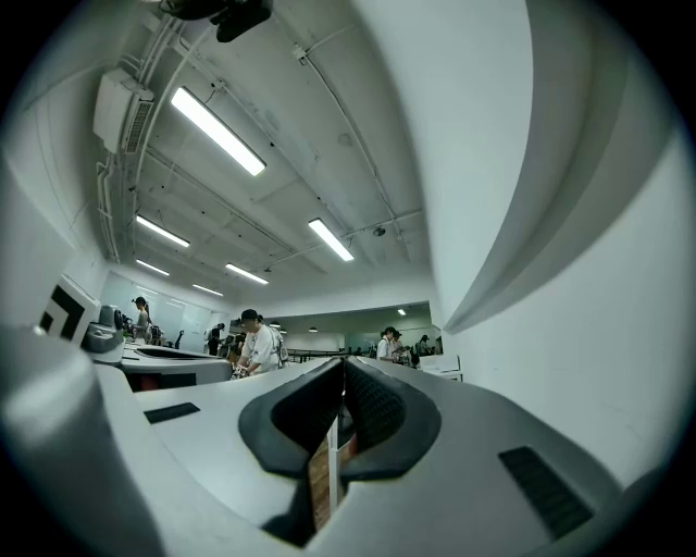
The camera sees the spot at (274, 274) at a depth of 5.2 metres.
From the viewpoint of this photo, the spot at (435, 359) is 2.5 metres away.
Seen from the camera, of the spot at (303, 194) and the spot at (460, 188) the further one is the spot at (303, 194).
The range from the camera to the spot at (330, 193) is 2.2 metres.
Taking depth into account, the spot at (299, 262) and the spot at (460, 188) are 4.2 metres apart.
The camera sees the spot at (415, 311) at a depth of 5.3 metres.
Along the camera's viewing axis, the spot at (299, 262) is 4.4 metres out.
